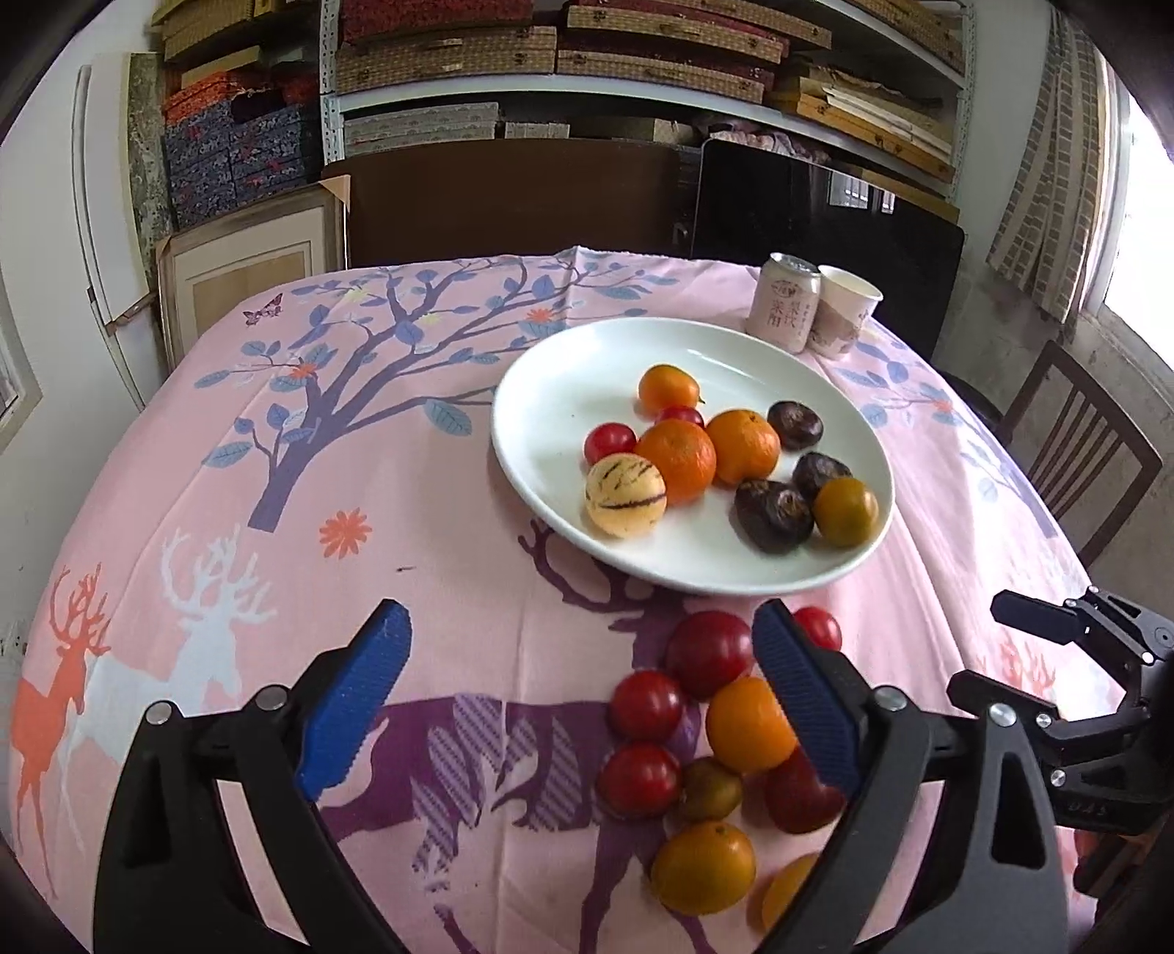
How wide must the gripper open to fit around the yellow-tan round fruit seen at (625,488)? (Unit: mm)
It measures about 38 millimetres.
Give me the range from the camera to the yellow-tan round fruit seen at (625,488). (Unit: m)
The yellow-tan round fruit seen at (625,488) sits about 0.205 metres away.
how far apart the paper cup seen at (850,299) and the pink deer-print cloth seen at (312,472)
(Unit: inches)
Best guess: 18.6 inches.
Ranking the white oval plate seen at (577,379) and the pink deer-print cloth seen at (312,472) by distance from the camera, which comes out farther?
The white oval plate, I'd say.
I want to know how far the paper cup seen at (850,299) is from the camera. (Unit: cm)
The paper cup seen at (850,299) sits about 35.1 centimetres away.
